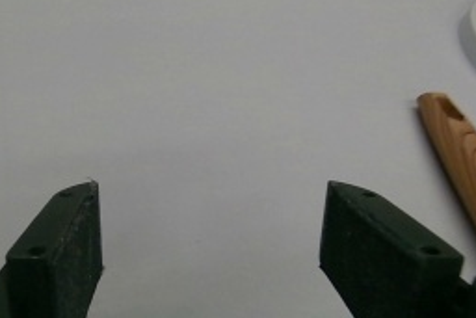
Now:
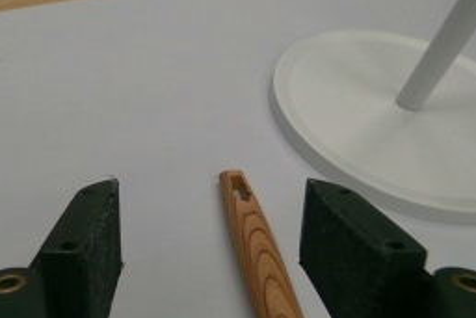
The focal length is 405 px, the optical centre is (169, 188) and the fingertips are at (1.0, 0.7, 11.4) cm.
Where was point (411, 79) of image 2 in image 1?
out of view
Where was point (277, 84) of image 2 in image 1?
out of view
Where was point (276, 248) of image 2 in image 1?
out of view
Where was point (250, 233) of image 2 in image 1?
[473, 150]
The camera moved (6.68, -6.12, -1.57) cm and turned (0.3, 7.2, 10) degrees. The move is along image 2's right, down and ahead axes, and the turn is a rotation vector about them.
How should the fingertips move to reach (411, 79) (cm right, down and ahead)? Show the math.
Same point in image 1: out of view, so can't triangulate
Depth by eye ≈ 29.7 cm
Right of the camera ≈ 18.0 cm
Down from the camera ≈ -8.1 cm
From the fingertips = (right, down, depth) − fingertips = (18.0, -8.1, 29.7) − (1.0, 0.7, 11.4) = (17.0, -8.8, 18.3) cm
Between the fingers? no
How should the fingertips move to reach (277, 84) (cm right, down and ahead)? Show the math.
Same point in image 1: out of view, so can't triangulate
Depth by eye ≈ 31.3 cm
Right of the camera = (x − centre x) × depth ÷ focal length = (277 − 169) × 31.3 ÷ 405 = 8.3 cm
Down from the camera = (y − centre y) × depth ÷ focal length = (84 − 188) × 31.3 ÷ 405 = -8.0 cm
From the fingertips = (right, down, depth) − fingertips = (8.3, -8.0, 31.3) − (1.0, 0.7, 11.4) = (7.3, -8.7, 19.9) cm
Between the fingers? no
